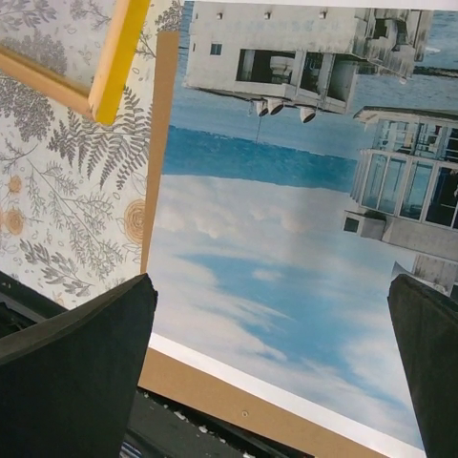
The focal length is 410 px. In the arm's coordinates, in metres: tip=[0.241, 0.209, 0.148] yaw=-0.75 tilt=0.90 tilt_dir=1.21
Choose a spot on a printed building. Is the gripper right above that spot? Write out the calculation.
Printed building: at (276, 54)
Where the gripper would land: (364, 247)
Error right in the image ≈ -0.061 m
Error up in the image ≈ 0.133 m
Image right, in the arm's axes = (cos(yaw), sin(yaw)) = (cos(-0.75), sin(-0.75)) = (0.732, -0.682)
Image up, in the arm's axes = (-sin(yaw), cos(yaw)) = (0.682, 0.732)
Move = error right × image right + error up × image up = -0.061 × (0.732, -0.682) + 0.133 × (0.682, 0.732) = (0.046, 0.139) m
New position = tip + move = (0.241, 0.209) + (0.046, 0.139) = (0.287, 0.348) m
Distance to move = √(0.046² + 0.139²) = 0.146 m
Lined up (within 0.02 m)? 0.146 ≥ 0.02, so no
